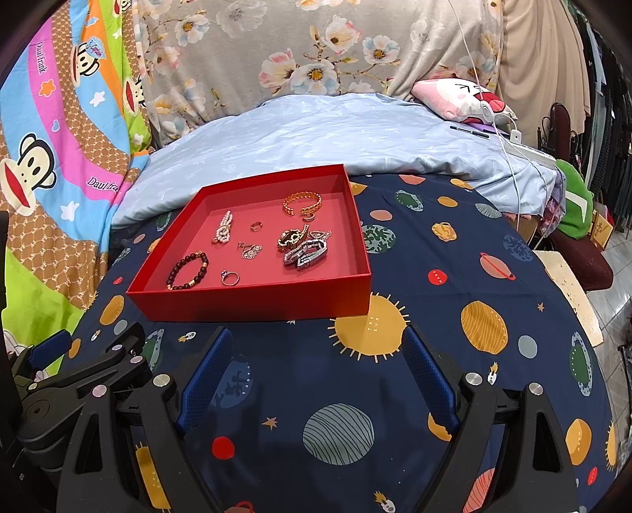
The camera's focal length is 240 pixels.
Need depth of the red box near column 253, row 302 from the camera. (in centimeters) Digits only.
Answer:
19.5
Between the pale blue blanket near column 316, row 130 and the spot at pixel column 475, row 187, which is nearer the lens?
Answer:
spot at pixel column 475, row 187
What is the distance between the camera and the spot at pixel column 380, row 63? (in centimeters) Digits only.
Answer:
79.7
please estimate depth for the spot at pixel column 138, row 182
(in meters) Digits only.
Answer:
0.528
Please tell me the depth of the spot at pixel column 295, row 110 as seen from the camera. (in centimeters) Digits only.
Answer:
86.9
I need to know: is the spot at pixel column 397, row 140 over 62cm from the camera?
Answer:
no
